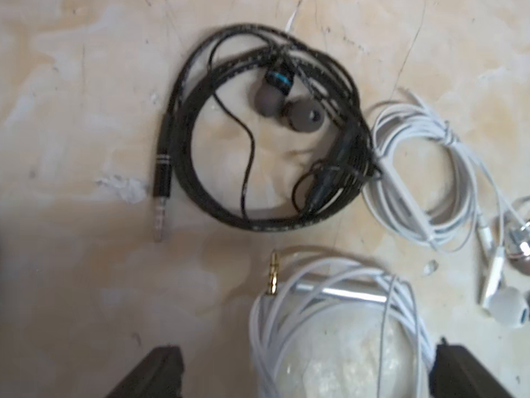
What lateral and vertical jog brings the TCP onto the line toward the white coil @ (345, 379)? Use a full sentence.
The gripper is lined up with the white coil @ (345, 379) once it moves 0.015 m right and 0.048 m down.
By how much should the gripper move forward to bring its tips level with the white coil @ (345, 379)? Use a full sentence.
The white coil @ (345, 379) lies ahead of the gripper tips, along the gripper axis, by 0.028 m.
